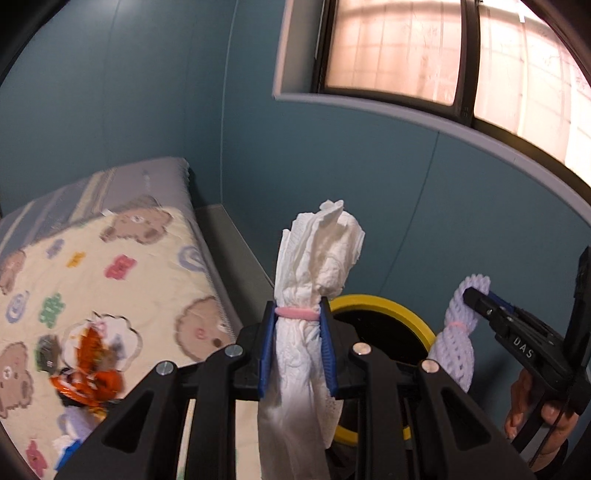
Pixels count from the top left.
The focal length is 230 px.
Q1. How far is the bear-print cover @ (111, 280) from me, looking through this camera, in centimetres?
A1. 37.1 cm.

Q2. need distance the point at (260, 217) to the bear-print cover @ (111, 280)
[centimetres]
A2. 79.0 cm.

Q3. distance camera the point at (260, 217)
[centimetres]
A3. 109.1 cm.

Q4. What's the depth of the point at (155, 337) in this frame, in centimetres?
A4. 30.4 cm.

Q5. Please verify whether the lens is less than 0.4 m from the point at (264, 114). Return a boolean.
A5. False

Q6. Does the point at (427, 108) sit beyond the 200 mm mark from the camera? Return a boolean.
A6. True

